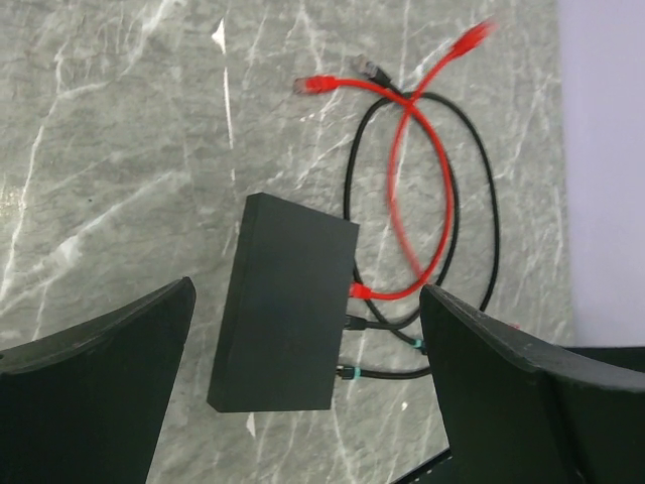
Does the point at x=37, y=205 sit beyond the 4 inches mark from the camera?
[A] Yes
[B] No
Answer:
[A] Yes
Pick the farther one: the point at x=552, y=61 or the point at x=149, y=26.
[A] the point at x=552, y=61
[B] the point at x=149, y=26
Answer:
[A] the point at x=552, y=61
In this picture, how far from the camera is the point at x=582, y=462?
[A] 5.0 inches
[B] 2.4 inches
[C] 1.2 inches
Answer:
[B] 2.4 inches
